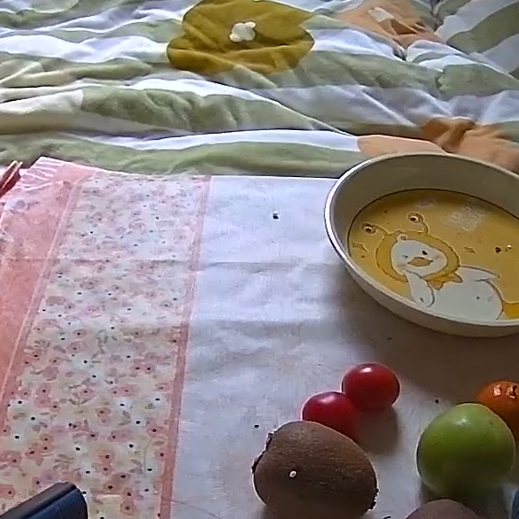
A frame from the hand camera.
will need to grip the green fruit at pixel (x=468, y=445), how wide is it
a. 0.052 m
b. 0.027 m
a. 0.052 m

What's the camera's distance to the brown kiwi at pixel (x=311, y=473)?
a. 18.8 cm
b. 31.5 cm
b. 31.5 cm

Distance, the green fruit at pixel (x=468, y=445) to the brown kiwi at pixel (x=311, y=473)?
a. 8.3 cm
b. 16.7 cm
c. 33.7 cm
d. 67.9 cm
a. 8.3 cm

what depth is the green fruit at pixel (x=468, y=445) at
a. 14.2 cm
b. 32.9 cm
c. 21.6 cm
b. 32.9 cm

